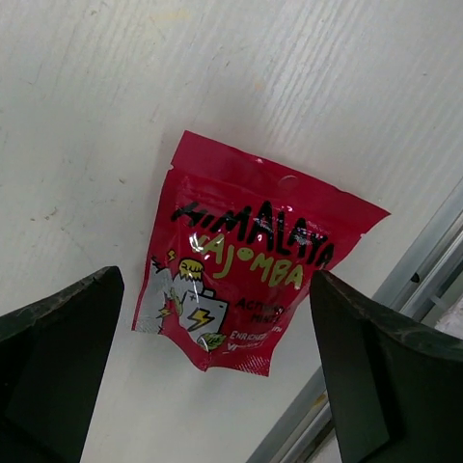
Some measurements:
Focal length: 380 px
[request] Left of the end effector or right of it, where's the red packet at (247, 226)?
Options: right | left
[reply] right
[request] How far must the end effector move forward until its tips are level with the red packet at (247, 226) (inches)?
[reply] 0.6 in
